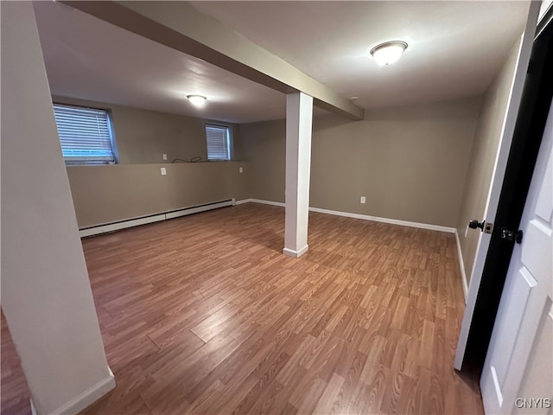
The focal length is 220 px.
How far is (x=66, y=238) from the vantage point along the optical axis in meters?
0.97

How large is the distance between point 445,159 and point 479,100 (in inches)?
33.6

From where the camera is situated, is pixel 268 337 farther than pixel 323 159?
No

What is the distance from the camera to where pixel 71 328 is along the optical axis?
1039 mm

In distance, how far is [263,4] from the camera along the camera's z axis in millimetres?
1241

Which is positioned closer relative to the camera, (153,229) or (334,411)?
(334,411)

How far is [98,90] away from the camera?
291 centimetres

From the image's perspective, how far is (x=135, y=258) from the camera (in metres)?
2.75

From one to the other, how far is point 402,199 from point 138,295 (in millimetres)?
4124

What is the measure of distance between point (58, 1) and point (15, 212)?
995 mm

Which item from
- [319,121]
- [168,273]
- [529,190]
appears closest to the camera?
[529,190]

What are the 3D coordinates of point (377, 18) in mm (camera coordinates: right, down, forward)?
(607, -1138, 1354)

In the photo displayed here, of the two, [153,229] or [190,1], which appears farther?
[153,229]

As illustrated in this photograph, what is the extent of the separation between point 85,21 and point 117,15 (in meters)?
0.55

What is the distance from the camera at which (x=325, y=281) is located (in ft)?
7.44

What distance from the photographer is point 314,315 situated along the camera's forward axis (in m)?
1.79

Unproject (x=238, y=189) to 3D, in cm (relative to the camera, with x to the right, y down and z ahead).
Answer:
(-95, -45, 570)

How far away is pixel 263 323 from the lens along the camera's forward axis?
1692 mm

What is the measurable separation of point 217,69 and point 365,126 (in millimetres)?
2948

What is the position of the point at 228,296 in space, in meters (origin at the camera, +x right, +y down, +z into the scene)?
(-0.43, 0.80, 2.01)

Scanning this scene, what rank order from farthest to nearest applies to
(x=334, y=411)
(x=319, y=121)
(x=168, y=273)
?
(x=319, y=121) > (x=168, y=273) > (x=334, y=411)

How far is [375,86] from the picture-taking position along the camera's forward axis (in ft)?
8.69

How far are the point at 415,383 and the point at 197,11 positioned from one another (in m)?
2.44
